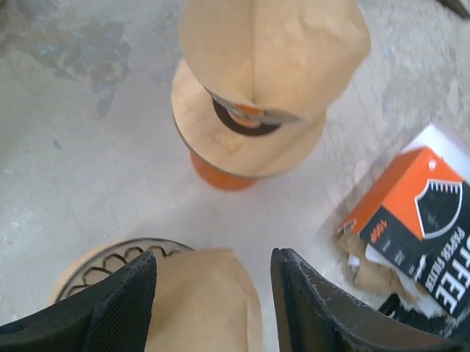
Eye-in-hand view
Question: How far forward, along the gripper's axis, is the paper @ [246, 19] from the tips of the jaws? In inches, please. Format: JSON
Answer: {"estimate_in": 5.7}

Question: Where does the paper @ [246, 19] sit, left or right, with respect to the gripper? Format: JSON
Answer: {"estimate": "right"}

